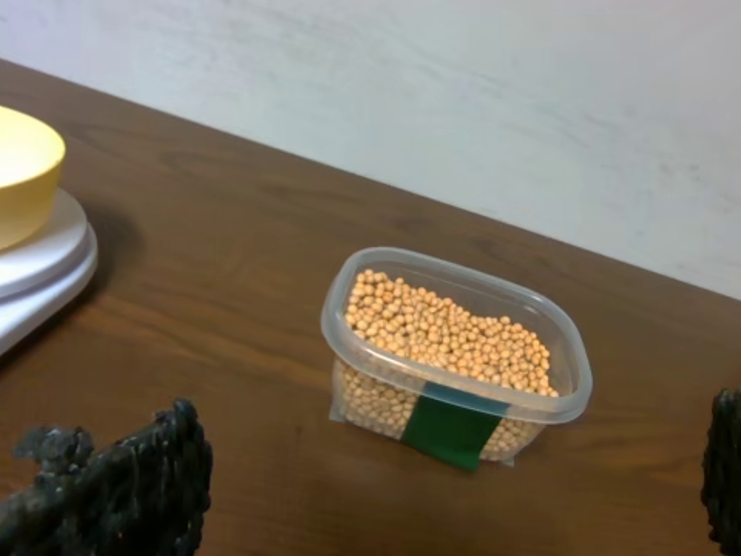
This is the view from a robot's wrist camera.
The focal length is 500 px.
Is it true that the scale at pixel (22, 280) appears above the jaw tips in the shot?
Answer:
yes
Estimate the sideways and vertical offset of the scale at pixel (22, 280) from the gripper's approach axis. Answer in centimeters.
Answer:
22.5 cm to the left, 4.0 cm down
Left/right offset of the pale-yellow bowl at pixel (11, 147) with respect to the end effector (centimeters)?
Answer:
26.4 cm to the left
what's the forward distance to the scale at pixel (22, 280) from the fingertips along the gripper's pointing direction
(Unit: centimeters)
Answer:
16.3 cm
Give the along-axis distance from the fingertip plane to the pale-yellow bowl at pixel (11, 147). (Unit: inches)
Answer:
9.0 in
